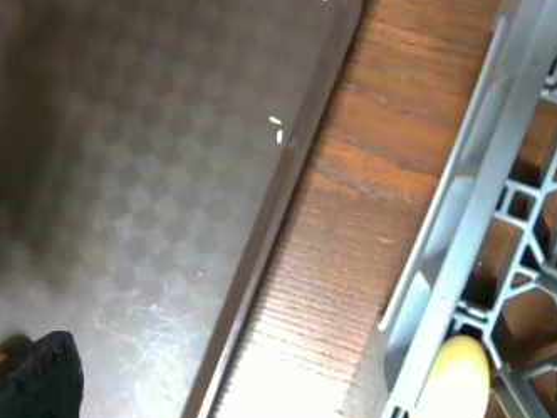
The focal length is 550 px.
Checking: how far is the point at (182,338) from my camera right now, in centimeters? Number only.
29.6
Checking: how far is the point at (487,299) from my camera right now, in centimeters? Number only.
26.2
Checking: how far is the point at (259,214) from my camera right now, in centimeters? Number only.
28.5
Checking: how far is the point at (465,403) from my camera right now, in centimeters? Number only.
23.9
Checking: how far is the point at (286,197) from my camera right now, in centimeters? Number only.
28.0
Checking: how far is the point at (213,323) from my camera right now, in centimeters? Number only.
29.2
